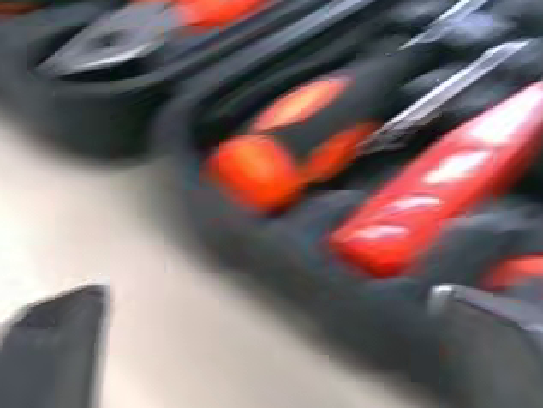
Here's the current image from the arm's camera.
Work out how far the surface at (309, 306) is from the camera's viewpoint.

15.4 centimetres

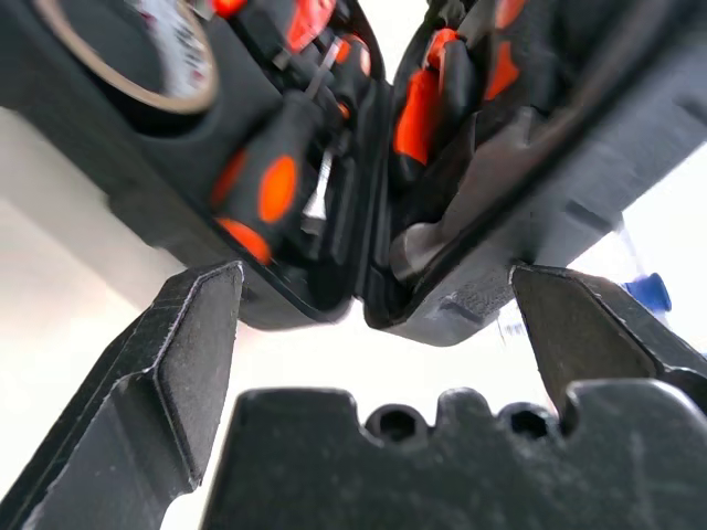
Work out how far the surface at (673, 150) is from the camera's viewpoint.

8.6 centimetres

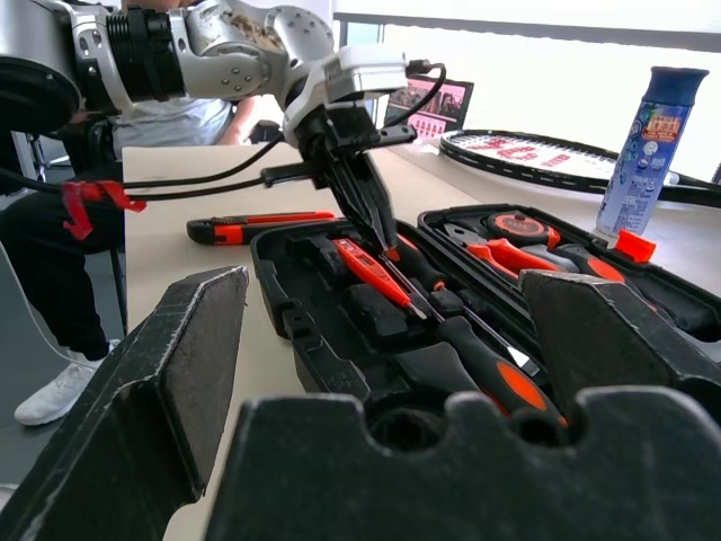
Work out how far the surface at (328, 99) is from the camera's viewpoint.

27.3 centimetres

